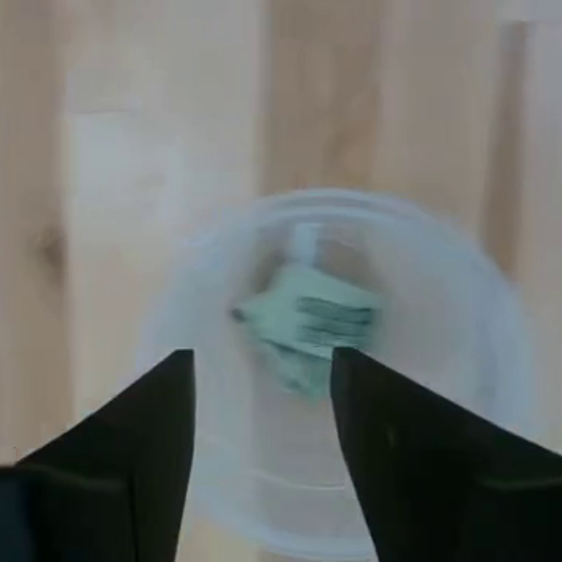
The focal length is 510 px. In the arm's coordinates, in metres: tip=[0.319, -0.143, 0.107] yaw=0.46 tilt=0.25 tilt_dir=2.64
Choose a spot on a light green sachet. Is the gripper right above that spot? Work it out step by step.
Light green sachet: at (305, 316)
Where the gripper would land: (283, 289)
Error right in the picture: about 0.009 m
Error up in the picture: about -0.011 m
Picture right, in the arm's axes = (cos(yaw), sin(yaw)) = (cos(0.46), sin(0.46)) = (0.896, 0.444)
Picture up, in the arm's axes = (-sin(yaw), cos(yaw)) = (-0.444, 0.896)
Move = error right * picture right + error up * picture up = 0.009 * (0.896, 0.444) + (-0.011) * (-0.444, 0.896) = (0.013, -0.006) m
Goal = tip + move = (0.319, -0.143) + (0.013, -0.006) = (0.332, -0.149) m
Distance to move = sqrt(0.013^2 + (-0.006)^2) = 0.014 m
Lined up (within 0.02 m)? 0.014 < 0.02, so yes
